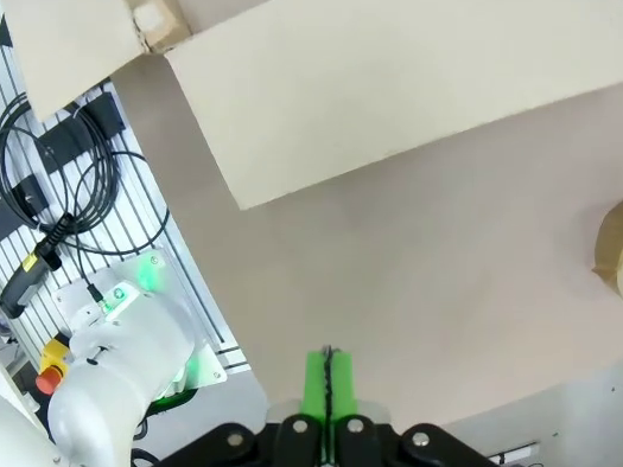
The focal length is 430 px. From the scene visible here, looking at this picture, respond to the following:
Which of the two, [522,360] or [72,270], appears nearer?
[522,360]

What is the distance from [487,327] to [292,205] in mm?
244

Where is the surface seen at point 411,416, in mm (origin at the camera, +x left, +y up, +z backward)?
(-121, -219, -468)

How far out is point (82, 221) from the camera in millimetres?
570

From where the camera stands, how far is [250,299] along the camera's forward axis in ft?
1.420

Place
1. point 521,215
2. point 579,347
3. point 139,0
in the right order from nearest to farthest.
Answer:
point 139,0, point 521,215, point 579,347

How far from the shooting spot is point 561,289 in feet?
1.321

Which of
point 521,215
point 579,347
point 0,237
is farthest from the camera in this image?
point 0,237

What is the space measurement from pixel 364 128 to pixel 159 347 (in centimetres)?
41.8

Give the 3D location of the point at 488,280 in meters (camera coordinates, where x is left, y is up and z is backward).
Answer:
(-0.181, -0.046, -0.406)

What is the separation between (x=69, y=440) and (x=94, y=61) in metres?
0.380

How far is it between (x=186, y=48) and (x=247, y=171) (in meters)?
0.098

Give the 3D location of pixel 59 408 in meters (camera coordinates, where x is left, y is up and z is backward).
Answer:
(0.285, -0.194, -0.391)

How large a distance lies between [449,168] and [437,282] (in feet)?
0.376

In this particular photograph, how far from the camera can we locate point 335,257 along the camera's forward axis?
0.412 meters

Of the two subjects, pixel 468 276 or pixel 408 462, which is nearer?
pixel 408 462

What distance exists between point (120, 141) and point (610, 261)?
0.611 metres

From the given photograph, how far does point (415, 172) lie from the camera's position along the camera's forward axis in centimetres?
37.9

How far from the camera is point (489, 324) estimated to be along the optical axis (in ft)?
1.383

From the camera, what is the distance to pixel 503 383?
44.5 centimetres

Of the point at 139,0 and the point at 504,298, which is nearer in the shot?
the point at 139,0

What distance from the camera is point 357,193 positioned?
39.0 cm

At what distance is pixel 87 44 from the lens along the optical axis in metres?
0.263
